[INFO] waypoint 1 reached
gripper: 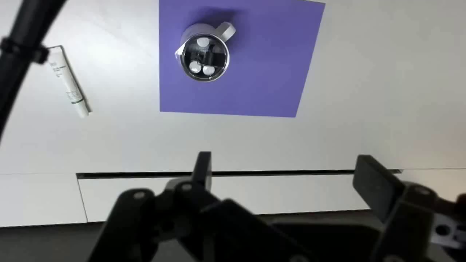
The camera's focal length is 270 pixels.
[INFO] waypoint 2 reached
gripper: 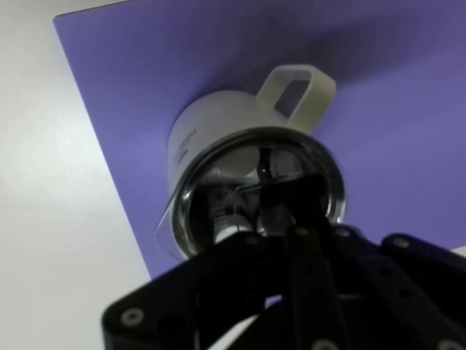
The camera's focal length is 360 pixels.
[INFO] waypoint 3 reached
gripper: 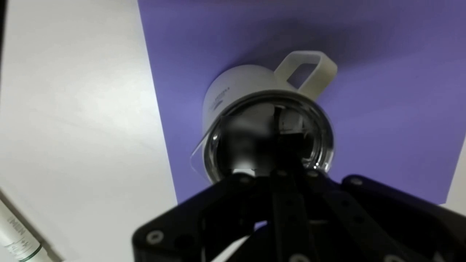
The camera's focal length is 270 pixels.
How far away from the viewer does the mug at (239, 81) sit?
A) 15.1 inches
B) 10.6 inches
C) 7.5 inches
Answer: C) 7.5 inches
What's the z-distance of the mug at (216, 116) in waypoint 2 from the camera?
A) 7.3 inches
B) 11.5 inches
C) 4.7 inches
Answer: A) 7.3 inches
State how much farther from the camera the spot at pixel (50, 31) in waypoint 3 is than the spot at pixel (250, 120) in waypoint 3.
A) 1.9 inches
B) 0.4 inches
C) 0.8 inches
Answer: A) 1.9 inches
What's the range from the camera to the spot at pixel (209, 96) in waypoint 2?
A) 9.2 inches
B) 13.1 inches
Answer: A) 9.2 inches
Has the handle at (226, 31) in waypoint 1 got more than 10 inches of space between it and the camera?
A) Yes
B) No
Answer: A) Yes
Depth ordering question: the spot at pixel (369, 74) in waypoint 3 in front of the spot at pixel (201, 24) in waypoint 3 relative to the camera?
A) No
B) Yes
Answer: A) No
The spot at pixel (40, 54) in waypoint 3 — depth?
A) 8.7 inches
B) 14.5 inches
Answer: A) 8.7 inches
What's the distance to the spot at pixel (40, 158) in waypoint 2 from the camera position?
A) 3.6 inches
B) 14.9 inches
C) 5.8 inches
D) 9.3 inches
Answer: D) 9.3 inches
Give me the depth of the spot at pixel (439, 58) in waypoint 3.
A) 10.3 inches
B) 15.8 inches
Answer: A) 10.3 inches
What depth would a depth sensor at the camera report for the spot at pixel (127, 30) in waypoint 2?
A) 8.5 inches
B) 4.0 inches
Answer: A) 8.5 inches
